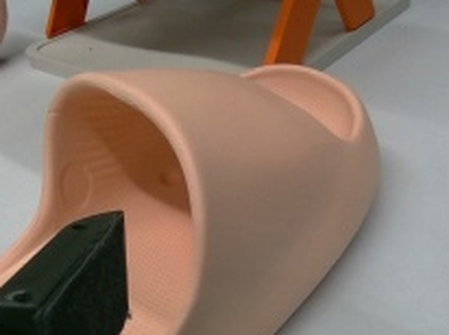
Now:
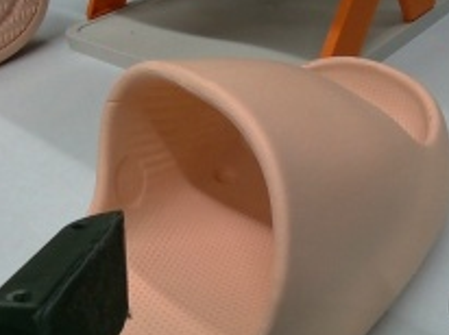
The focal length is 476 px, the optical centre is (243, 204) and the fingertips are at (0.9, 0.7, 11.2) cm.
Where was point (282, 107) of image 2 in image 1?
[204, 111]
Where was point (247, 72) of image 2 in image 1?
[175, 80]
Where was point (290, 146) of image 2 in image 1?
[208, 143]
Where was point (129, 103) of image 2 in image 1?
[70, 112]
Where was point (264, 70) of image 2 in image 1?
[194, 78]
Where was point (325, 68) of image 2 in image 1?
[262, 76]
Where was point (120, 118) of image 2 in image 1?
[62, 127]
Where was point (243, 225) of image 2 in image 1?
[186, 222]
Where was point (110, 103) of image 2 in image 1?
[51, 113]
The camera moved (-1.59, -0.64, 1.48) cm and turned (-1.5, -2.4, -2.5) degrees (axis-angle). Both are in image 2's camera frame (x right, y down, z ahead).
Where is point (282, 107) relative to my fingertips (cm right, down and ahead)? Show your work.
In image 1: (204, 111)
Lens distortion: small
With the camera's turn undone = (204, 111) rotated by (1.5, 2.4, 2.5) degrees = (228, 97)
Shift in x = 228 - 282 = -54 px
Pixels from centre = 228 - 243 = -15 px
Depth = (focal length * move right - pixels from centre * move ahead) / shift = (476 * (-1.59) - (-15) * 1.48) / (-54) = (-756.84 - (-22.2)) / (-54) = -734.64 / (-54) = 13.6 cm
Right of the camera = (x - centre x) * depth / focal length = (282 - 243) * 13.6 / 476 = 1.1 cm
Down from the camera = (y - centre y) * depth / focal length = (107 - 204) * 13.6 / 476 = -2.8 cm
Offset = (right, down, depth) - fingertips = (1.1, -2.8, 13.6) - (0.9, 0.7, 11.2) = (0.2, -3.5, 2.4) cm
Between the fingers? no
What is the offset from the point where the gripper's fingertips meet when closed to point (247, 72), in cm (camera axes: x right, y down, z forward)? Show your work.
In image 1: (175, 80)
Lens distortion: small
With the camera's turn undone = (175, 80) rotated by (1.5, 2.4, 2.5) degrees = (201, 65)
Shift in x = 201 - 247 = -46 px
Pixels from centre = 201 - 243 = -42 px
Depth = (focal length * move right - pixels from centre * move ahead) / shift = (476 * (-1.59) - (-42) * 1.48) / (-46) = (-756.84 - (-62.16)) / (-46) = -694.68 / (-46) = 15.1 cm
Right of the camera = (x - centre x) * depth / focal length = (247 - 243) * 15.1 / 476 = 0.1 cm
Down from the camera = (y - centre y) * depth / focal length = (72 - 204) * 15.1 / 476 = -4.2 cm
Offset = (right, down, depth) - fingertips = (0.1, -4.2, 15.1) - (0.9, 0.7, 11.2) = (-0.8, -4.9, 3.9) cm
Between the fingers? no
